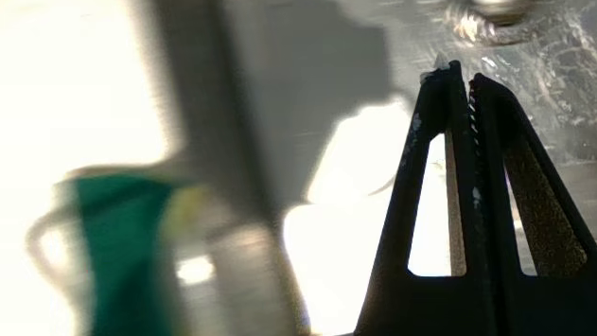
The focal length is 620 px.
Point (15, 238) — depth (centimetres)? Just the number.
31.5
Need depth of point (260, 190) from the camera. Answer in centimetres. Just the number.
48.3
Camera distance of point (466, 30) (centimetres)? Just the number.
49.0
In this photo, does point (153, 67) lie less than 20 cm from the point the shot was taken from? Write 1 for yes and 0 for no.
0
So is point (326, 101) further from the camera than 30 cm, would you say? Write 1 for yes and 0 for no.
1
